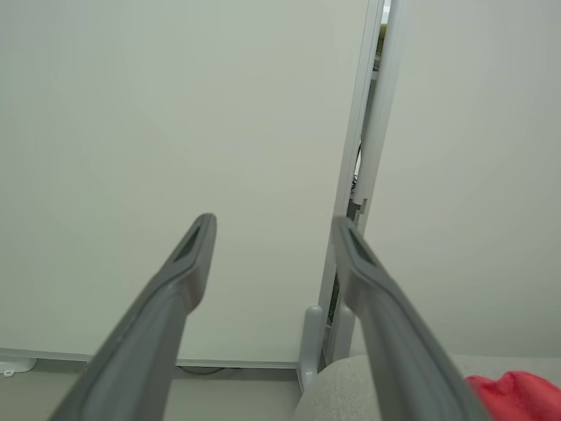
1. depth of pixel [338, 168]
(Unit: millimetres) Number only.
600
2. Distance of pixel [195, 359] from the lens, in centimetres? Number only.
70.0
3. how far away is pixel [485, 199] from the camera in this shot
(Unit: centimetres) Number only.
64.4
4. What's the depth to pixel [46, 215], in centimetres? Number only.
56.8
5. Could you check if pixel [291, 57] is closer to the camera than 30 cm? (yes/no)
no
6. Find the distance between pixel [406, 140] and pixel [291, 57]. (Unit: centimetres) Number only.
27.9
